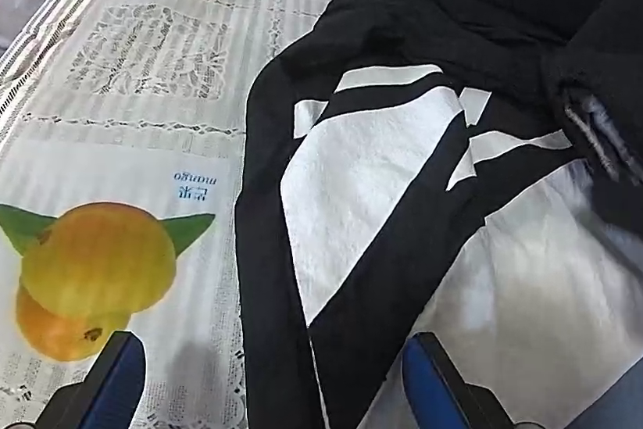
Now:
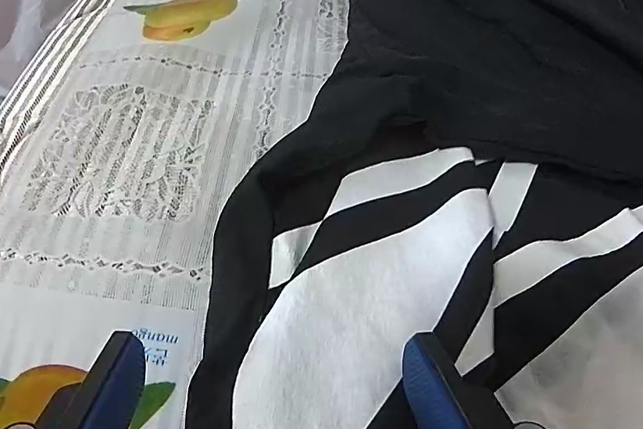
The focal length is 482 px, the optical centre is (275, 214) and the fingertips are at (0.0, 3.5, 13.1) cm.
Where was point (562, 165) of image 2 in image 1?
[510, 94]
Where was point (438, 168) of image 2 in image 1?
[416, 75]
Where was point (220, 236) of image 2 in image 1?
[252, 102]
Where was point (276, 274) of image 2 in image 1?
[298, 128]
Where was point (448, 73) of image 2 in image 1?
[420, 13]
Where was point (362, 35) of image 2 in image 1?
out of view
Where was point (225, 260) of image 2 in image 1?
[257, 117]
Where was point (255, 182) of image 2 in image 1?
[278, 64]
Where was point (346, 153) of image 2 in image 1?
[346, 53]
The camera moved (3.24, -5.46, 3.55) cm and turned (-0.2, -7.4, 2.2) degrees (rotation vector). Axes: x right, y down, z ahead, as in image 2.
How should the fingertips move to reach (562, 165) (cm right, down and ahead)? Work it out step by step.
In image 1: (510, 94)
Lens distortion: too large to triangulate
Depth ~ 18.9 cm
Right of the camera ~ 12.9 cm
Down from the camera ~ -2.2 cm
Offset = (right, down, depth) - fingertips = (12.9, -2.2, 18.9) - (0.0, 3.5, 13.1) = (12.9, -5.7, 5.8) cm
Would the fingertips close on that exact spot? no
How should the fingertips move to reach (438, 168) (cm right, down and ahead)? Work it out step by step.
In image 1: (416, 75)
Lens distortion: too large to triangulate
Depth ~ 17.4 cm
Right of the camera ~ 6.2 cm
Down from the camera ~ -1.7 cm
Offset = (right, down, depth) - fingertips = (6.2, -1.7, 17.4) - (0.0, 3.5, 13.1) = (6.2, -5.2, 4.3) cm
Would the fingertips close on that exact spot? no
